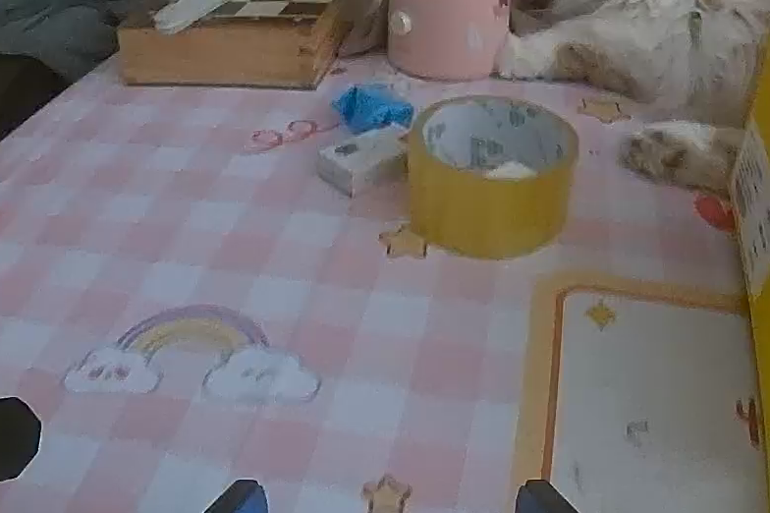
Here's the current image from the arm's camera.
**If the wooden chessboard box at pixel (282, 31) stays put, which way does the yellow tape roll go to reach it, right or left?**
left

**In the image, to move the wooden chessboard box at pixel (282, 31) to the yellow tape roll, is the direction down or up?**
down

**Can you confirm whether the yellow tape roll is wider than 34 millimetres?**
yes

